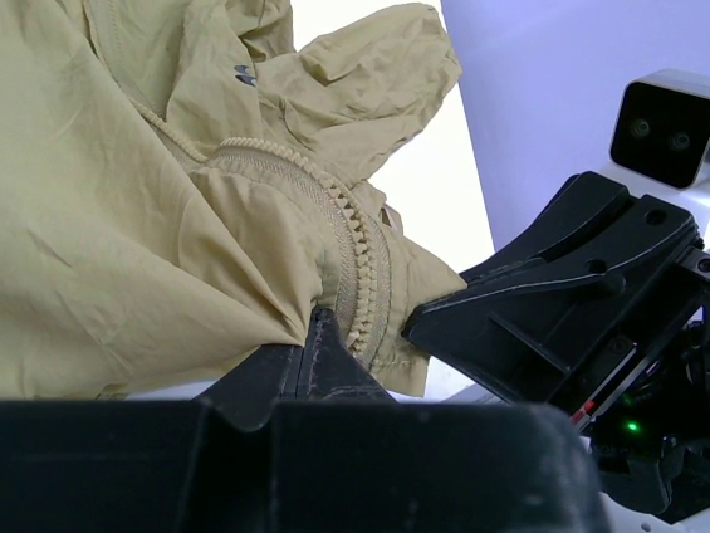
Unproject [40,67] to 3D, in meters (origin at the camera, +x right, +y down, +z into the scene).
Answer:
(-0.162, -0.103, 0.243)

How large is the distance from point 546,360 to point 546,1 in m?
0.636

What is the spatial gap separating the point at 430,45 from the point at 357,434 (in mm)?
672

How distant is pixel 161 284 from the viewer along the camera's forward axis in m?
0.139

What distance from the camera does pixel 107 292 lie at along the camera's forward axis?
15.1cm

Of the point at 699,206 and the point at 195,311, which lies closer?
the point at 195,311

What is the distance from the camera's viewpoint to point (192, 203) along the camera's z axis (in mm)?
142

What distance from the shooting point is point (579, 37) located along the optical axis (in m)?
0.645

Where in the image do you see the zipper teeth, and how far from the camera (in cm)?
(357, 259), 14.5 cm

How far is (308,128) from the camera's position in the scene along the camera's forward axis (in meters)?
0.451

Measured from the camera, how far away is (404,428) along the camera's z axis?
3.3cm

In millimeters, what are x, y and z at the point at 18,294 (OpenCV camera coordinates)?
(-119, 10, 166)

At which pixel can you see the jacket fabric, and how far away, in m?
[99,209], 0.179 m

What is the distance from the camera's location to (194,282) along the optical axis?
13.5 cm

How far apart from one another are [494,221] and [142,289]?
66.7 cm

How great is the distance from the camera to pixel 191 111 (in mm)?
305

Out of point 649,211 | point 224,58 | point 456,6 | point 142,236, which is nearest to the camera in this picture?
point 142,236

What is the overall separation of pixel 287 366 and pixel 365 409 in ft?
0.211
